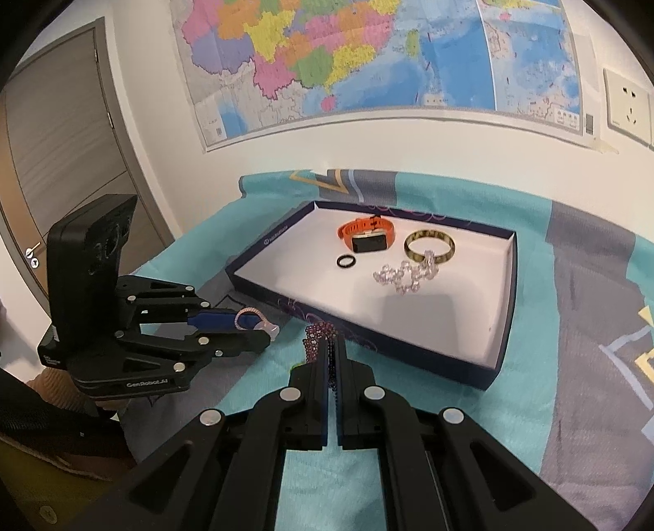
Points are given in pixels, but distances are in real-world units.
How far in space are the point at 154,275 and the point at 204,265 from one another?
13.1 cm

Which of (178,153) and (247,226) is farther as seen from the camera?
(178,153)

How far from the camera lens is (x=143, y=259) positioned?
46.64 inches

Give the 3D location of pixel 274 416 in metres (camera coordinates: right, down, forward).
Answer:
(-0.015, 0.044, 0.063)

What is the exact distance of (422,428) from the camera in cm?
6.3

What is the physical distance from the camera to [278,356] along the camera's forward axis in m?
0.215

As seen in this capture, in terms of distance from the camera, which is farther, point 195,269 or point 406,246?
point 195,269

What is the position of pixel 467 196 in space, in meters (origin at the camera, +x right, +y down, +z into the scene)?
(0.207, -0.106, 0.325)

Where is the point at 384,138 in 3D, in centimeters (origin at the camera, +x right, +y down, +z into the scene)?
(9.4, -21.2, 37.5)

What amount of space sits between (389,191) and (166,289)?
1.172ft

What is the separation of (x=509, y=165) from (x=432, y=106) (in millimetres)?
139

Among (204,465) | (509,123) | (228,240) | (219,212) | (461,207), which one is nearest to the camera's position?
(204,465)

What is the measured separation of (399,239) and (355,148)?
0.693 feet

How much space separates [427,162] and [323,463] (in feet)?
1.328

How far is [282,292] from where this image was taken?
0.926ft

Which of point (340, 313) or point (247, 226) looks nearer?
point (340, 313)

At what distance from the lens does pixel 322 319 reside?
21.5 centimetres

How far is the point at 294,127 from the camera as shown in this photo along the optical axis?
463 millimetres

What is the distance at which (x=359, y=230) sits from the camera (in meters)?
0.343

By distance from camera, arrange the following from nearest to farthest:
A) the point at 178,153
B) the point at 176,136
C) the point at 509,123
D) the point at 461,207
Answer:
1. the point at 509,123
2. the point at 461,207
3. the point at 176,136
4. the point at 178,153

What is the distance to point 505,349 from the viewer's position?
0.443ft

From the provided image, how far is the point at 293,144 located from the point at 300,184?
0.090 metres

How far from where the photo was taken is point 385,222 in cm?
32.9
